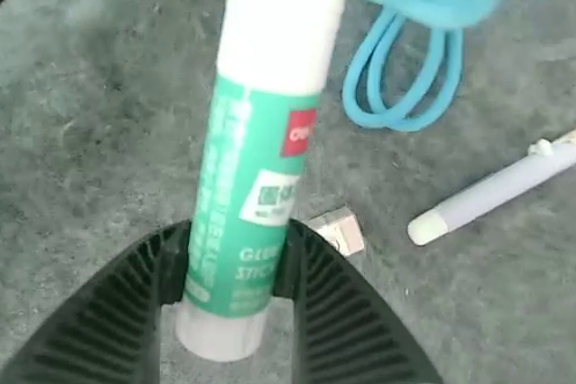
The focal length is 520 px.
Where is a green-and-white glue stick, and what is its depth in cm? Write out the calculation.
Location: (263, 140)
Opposite edges: (203, 147), (304, 165)
Apparent size = √((304 - 203)² + (165 - 147)²) = 103 px
Real size ≈ 2.2 cm
Distance = focal length × real size / apparent size = 520 × 2.2 / 103 = 11.1 cm
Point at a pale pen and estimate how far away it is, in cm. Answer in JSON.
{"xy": [515, 181], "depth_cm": 22.3}
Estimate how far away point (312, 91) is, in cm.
10.6
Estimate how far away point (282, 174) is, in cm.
11.1
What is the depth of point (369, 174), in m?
0.227
